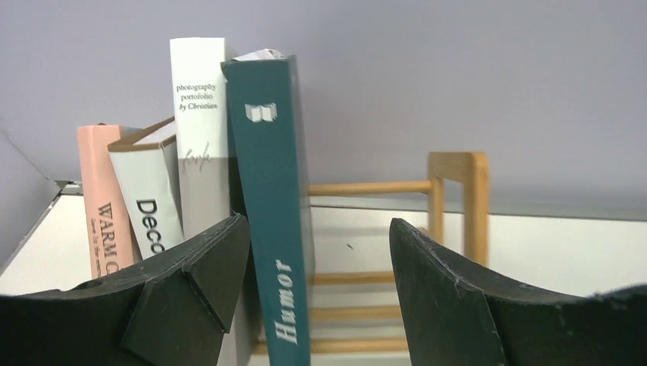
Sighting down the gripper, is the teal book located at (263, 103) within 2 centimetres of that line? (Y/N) N
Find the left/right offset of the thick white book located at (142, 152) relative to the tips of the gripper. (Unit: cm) Maybe 13.0 centimetres to the left.
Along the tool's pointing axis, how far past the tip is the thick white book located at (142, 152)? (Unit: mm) I'd say 86 millimetres.
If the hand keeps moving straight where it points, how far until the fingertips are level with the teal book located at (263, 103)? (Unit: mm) Roughly 90 millimetres.
